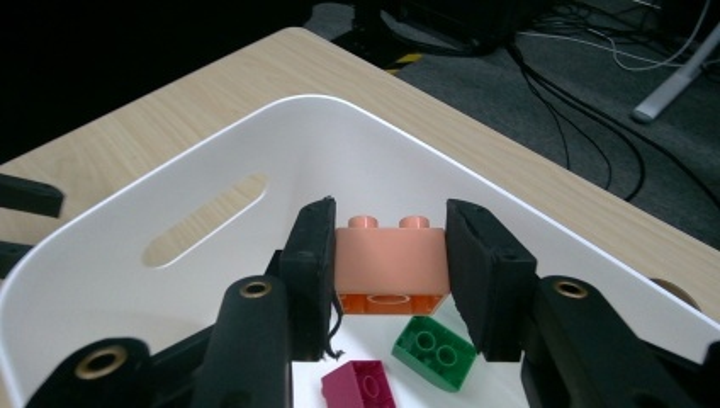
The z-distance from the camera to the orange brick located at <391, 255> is 0.100 meters.
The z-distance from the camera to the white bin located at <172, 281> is 0.219 meters.
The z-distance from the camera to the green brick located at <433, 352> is 0.240 meters.
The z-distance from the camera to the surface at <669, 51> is 1.630 meters.
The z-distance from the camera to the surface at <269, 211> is 0.256 meters.
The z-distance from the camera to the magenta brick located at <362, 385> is 0.232 meters.
